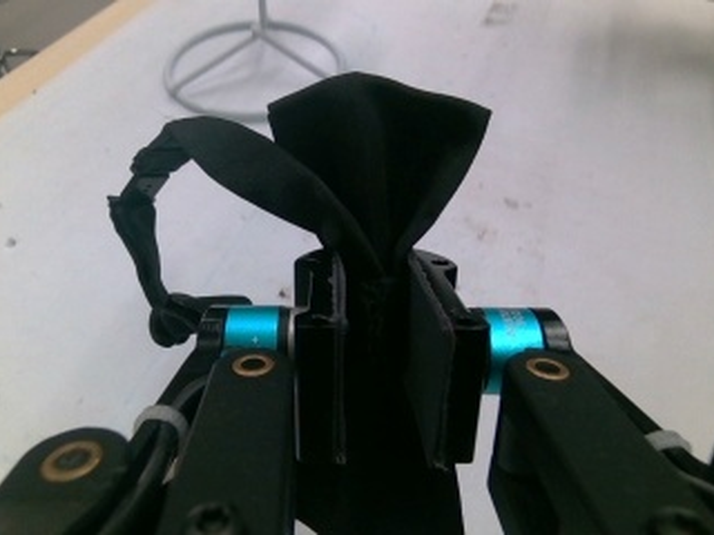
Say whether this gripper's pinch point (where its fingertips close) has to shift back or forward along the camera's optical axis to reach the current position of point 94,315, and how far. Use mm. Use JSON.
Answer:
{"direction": "forward", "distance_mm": 116}

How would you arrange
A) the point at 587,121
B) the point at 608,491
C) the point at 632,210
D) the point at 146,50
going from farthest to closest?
the point at 146,50 > the point at 587,121 > the point at 632,210 > the point at 608,491

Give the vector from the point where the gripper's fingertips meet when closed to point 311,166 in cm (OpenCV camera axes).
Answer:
(-1.0, -2.6, -2.5)

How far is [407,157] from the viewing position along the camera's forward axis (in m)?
0.089

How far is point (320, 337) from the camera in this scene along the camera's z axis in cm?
7.5

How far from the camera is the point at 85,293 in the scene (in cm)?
23.7

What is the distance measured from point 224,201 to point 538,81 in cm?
25.8

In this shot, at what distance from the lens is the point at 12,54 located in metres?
1.291

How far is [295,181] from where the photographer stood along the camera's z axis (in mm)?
86

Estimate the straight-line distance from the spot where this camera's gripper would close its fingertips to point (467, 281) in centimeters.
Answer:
15.3

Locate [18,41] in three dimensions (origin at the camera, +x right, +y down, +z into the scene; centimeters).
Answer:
(-115.0, -77.1, 155.9)

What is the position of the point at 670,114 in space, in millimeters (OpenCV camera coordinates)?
(222, -109, 358)

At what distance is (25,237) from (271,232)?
5.39 inches

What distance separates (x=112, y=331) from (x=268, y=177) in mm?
178

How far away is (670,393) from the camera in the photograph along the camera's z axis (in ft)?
0.740

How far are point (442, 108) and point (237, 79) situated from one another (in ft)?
1.030

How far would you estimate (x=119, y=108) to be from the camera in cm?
33.1

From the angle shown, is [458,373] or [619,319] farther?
[619,319]

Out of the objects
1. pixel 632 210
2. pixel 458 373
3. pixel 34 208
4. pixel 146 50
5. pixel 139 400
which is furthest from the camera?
pixel 146 50

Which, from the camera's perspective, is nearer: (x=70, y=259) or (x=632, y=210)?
(x=70, y=259)

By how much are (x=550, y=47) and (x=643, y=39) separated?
0.284 ft

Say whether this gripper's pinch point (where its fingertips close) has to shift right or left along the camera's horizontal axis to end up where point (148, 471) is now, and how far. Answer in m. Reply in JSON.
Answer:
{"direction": "left", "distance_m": 0.026}

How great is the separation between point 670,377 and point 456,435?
7.98 inches

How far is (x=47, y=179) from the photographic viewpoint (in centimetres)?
28.5

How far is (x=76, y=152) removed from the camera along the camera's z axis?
0.988ft

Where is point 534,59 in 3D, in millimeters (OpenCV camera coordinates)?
(141, -167, 396)

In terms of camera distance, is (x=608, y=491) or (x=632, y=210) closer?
(x=608, y=491)
